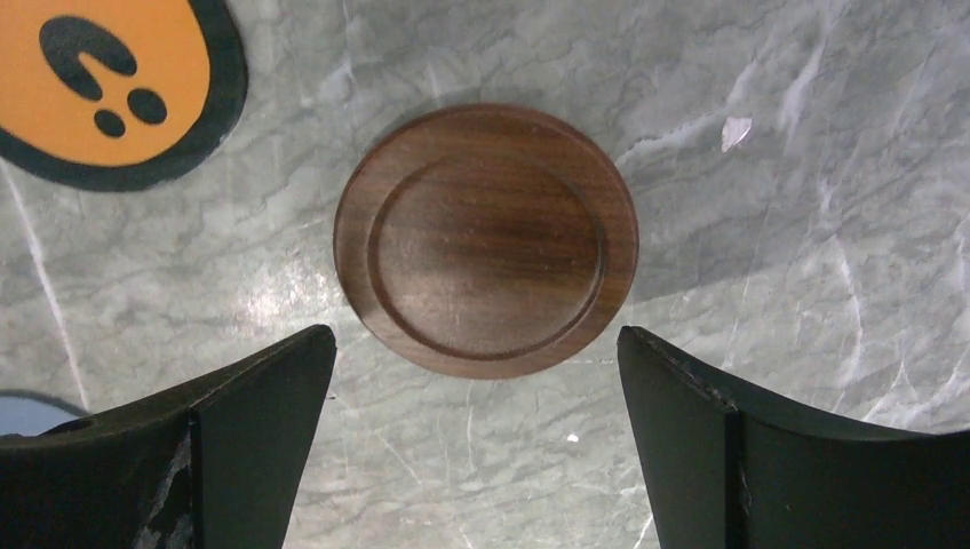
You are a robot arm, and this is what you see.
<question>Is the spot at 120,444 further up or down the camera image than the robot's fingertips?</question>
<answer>Down</answer>
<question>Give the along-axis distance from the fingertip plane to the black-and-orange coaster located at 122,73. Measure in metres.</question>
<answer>0.04 metres</answer>
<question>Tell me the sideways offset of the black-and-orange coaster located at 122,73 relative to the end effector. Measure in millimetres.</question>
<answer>Left: 89 millimetres</answer>
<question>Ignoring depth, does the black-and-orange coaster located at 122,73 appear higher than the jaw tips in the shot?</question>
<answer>Yes</answer>
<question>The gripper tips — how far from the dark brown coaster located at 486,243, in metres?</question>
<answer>0.03 metres</answer>
